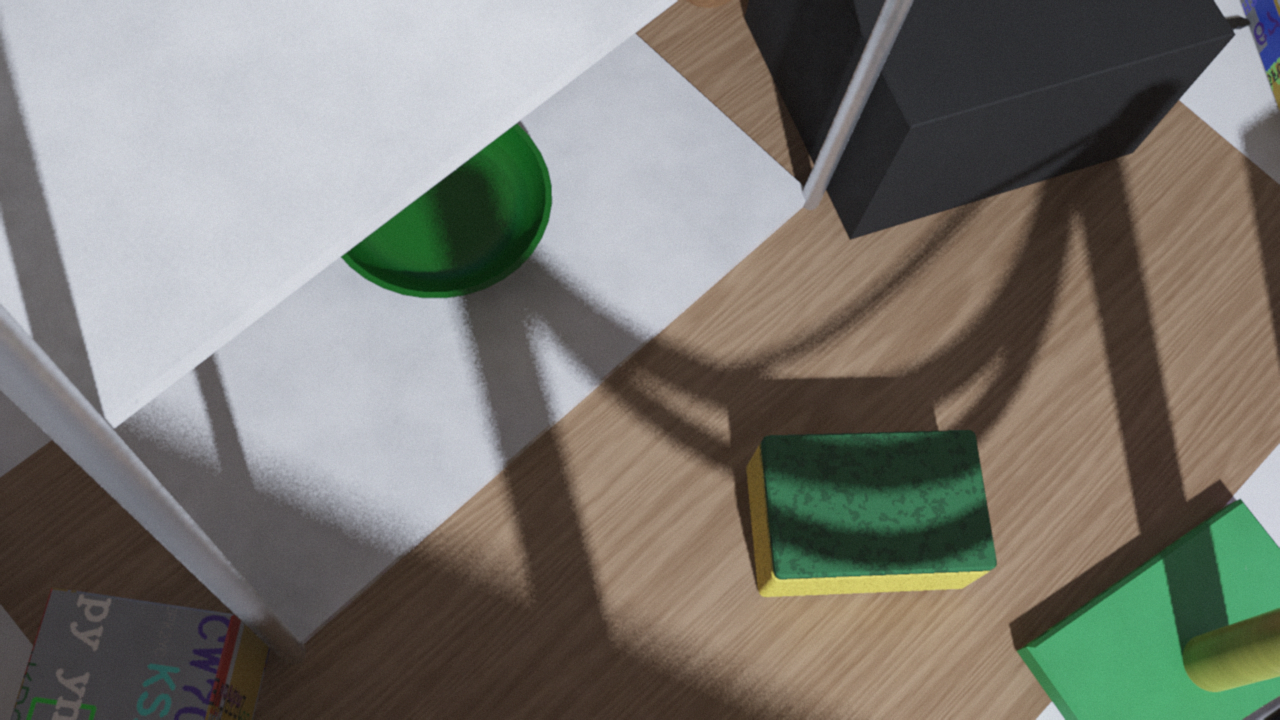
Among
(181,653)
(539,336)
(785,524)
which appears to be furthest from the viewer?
(539,336)

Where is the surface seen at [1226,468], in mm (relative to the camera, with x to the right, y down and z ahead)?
(262, 48, 567)

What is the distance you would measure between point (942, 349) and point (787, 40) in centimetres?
16.0

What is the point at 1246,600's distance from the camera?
0.529 m

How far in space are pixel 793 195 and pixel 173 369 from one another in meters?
0.380

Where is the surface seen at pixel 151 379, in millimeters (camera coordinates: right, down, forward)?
(-99, 4, 256)

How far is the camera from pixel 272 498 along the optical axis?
514 mm

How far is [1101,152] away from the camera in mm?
607

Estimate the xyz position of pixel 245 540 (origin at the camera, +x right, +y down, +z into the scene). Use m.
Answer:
(-0.158, 0.072, 0.507)

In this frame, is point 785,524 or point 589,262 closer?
point 785,524

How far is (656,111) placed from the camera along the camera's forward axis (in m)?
0.601

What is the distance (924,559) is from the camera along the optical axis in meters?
0.496

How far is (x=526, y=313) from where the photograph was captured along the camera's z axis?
55.5 cm

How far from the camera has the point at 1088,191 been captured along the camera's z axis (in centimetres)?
61.5

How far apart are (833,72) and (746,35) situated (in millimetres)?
90

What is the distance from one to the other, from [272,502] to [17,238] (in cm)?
26.2

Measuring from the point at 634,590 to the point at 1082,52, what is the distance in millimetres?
289

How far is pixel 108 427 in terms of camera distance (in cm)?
25.2

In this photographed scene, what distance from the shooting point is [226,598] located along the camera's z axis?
37.7 centimetres

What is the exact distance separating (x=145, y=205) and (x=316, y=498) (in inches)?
10.32

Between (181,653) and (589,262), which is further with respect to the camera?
(589,262)

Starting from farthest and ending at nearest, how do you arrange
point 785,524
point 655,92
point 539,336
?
point 655,92, point 539,336, point 785,524
